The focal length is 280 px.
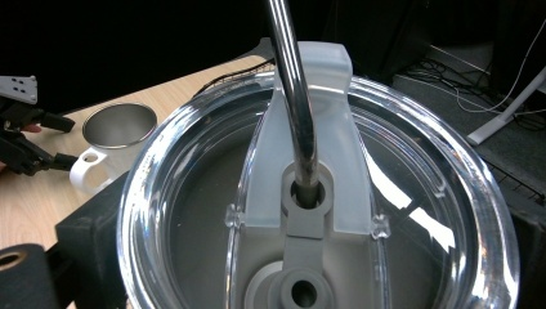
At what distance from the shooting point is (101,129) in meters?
0.364

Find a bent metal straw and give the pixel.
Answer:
(292, 97)

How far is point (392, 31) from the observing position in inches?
59.77

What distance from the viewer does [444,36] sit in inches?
79.61

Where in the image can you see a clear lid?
(193, 213)

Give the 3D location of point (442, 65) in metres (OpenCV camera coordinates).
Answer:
(1.258, -0.662, 2.060)

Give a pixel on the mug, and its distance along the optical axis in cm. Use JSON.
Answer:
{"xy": [116, 131], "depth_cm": 37.9}

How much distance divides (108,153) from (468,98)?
2.106m

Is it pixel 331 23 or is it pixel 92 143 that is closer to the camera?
pixel 92 143

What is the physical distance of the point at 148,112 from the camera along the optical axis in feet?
1.228

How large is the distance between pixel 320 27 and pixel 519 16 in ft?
3.623

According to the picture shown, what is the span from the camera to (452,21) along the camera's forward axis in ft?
6.305

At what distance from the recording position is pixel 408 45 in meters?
1.706

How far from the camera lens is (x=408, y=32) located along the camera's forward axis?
1.593m

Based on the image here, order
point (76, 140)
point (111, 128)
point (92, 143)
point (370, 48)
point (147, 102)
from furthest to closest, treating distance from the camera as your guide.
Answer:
point (370, 48), point (147, 102), point (76, 140), point (111, 128), point (92, 143)

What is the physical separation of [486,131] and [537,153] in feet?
0.952

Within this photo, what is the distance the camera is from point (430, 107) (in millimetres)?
1694

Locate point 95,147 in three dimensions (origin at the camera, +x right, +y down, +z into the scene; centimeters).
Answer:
(-20.5, -0.8, 32.4)

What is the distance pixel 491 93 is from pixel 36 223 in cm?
230.4

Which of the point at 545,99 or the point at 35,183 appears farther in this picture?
the point at 545,99
